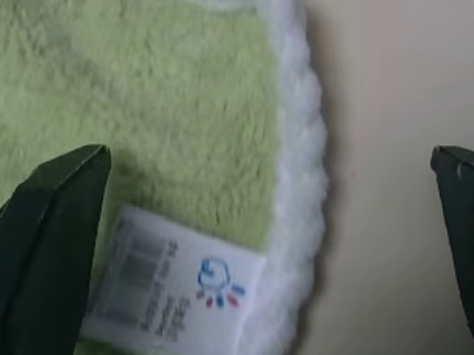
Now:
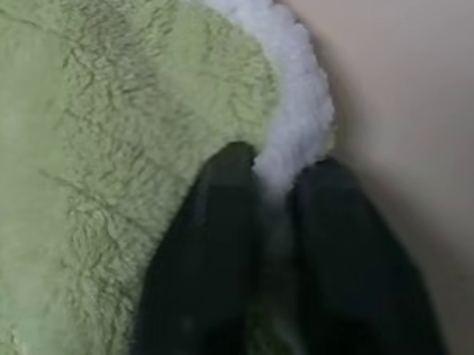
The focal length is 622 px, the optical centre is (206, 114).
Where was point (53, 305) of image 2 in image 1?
out of view
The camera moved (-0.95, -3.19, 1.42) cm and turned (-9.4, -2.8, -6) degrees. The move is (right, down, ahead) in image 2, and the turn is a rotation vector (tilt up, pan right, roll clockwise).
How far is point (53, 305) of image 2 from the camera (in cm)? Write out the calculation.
Same point in image 1: out of view, so can't triangulate
Depth by eye ≈ 12.0 cm
